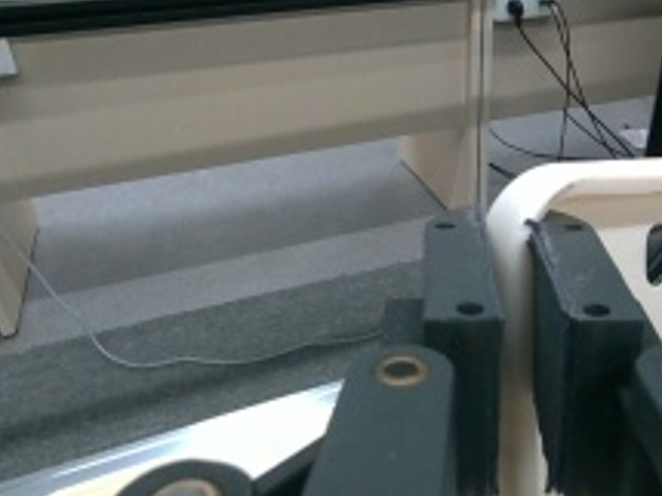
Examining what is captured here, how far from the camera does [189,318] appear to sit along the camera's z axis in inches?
65.85

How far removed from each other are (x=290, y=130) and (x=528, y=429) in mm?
1535

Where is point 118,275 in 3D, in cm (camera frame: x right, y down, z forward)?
(-54.0, 7.0, 186.2)

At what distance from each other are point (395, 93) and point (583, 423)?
5.197 ft

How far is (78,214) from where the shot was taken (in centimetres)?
218.4

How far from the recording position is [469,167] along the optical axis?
1773mm

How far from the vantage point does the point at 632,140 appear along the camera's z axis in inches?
70.43

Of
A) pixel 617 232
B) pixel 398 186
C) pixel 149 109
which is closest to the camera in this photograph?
pixel 617 232

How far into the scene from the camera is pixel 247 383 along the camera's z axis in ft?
4.79

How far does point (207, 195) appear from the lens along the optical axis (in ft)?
7.29

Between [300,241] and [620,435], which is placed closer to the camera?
[620,435]

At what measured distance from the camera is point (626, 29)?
161.8 cm

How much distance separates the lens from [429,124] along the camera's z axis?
167.2cm

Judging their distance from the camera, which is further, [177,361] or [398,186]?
[398,186]

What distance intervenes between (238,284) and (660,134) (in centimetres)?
109.8

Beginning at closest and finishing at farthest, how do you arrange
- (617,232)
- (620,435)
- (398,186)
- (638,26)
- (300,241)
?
1. (620,435)
2. (617,232)
3. (638,26)
4. (300,241)
5. (398,186)

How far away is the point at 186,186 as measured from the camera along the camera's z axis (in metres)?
2.29

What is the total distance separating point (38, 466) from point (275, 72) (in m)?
0.91

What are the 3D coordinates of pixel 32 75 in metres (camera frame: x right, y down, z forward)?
(-0.577, -0.341, 1.415)

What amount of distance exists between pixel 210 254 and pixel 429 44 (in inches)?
32.54

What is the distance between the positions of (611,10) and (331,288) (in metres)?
1.00

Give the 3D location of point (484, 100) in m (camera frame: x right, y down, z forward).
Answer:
(0.389, -0.374, 1.642)
